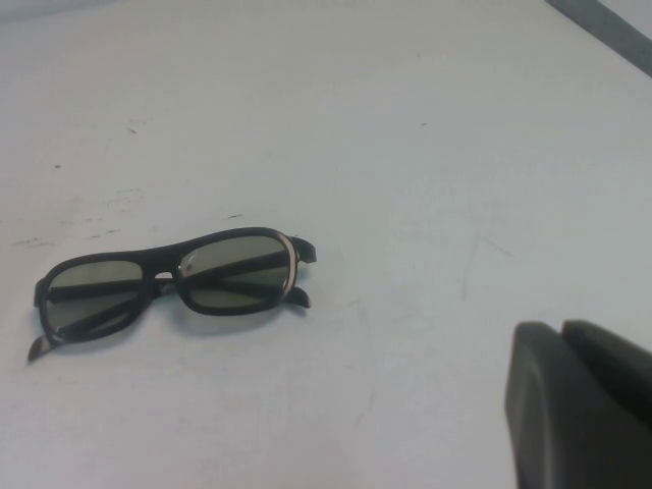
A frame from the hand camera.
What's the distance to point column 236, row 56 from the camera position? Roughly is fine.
around 60 centimetres
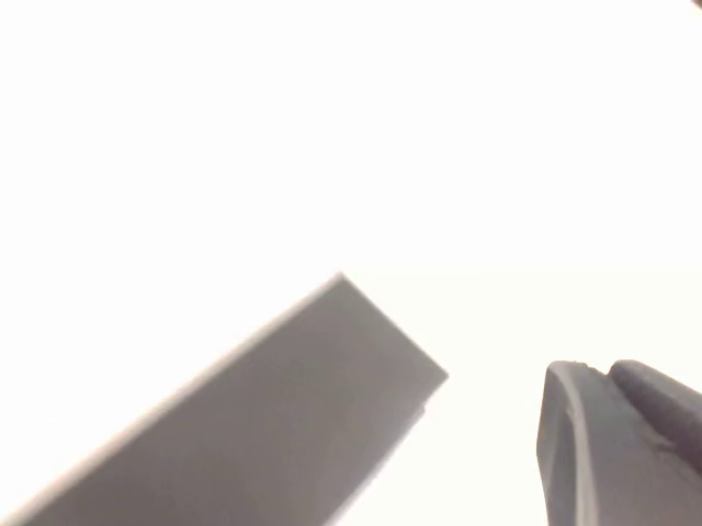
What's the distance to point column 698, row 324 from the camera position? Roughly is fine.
around 34 centimetres
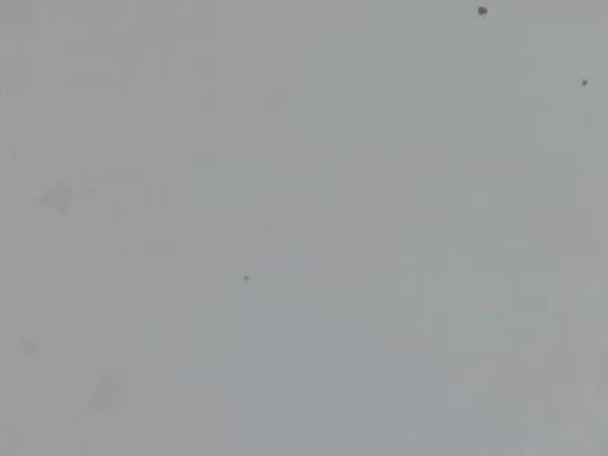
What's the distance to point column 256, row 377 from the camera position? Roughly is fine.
around 33 centimetres
